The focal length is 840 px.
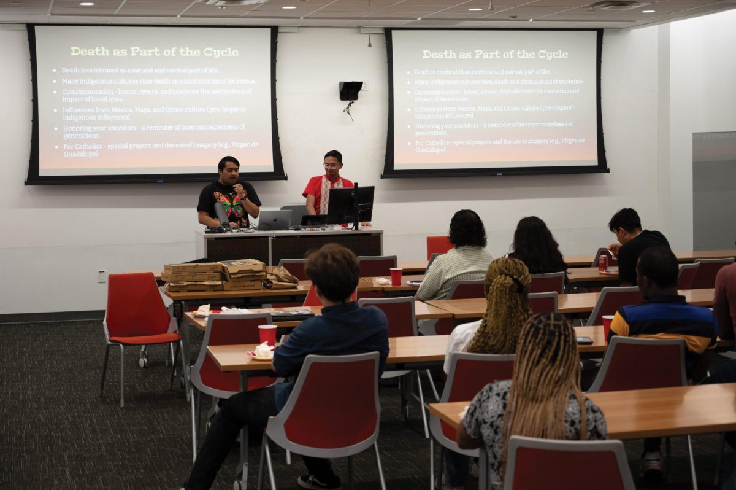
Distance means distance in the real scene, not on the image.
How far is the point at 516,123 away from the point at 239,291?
19.1ft

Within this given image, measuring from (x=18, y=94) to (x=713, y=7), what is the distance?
25.6 feet

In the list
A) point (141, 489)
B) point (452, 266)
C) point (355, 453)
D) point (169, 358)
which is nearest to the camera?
point (355, 453)

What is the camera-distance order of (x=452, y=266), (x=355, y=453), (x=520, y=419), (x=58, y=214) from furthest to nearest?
(x=58, y=214) → (x=452, y=266) → (x=355, y=453) → (x=520, y=419)

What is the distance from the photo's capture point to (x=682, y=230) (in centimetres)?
1153

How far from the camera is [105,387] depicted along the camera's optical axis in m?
6.35

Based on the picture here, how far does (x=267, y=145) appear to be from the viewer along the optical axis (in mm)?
9867

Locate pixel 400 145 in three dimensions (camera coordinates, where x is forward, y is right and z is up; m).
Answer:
(10.26, 0.40, 1.22)

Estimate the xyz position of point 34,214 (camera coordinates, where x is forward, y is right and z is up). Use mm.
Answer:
(9391, -3732, 339)

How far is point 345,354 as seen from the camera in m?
3.35

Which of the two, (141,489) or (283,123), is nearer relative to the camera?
(141,489)

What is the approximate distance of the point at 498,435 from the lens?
2.37m

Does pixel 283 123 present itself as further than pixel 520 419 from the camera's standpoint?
Yes

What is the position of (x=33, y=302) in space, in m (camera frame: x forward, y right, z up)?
(9.48, -3.78, -0.65)

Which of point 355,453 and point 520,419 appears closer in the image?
point 520,419

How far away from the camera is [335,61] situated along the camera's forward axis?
33.2ft

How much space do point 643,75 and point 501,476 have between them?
9832 millimetres

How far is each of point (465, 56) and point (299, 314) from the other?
6.64m

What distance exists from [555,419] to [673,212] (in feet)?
32.7

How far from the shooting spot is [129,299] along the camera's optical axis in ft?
20.1

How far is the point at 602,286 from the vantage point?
6.84 metres

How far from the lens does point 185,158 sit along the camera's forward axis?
31.7 feet

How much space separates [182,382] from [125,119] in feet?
13.8
